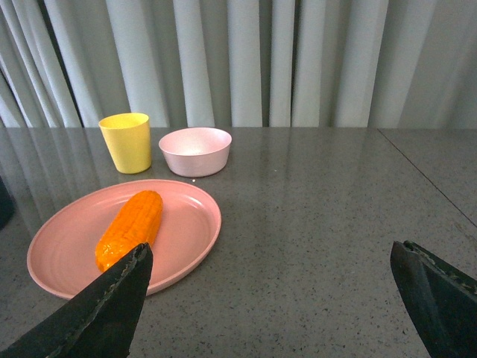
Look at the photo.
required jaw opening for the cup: 2.7 in
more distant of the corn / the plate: the plate
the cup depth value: 18.1 in
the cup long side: 4.1 in
